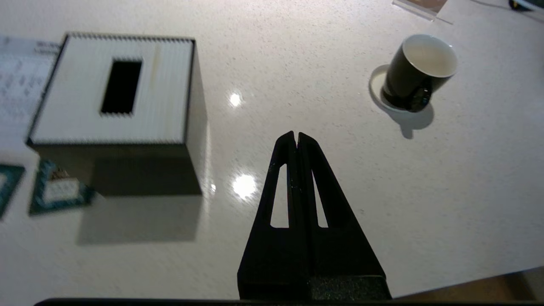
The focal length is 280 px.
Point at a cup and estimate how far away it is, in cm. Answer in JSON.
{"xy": [423, 63], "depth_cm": 41.9}
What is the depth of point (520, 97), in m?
0.530
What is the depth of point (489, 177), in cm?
44.8
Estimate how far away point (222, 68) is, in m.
0.489
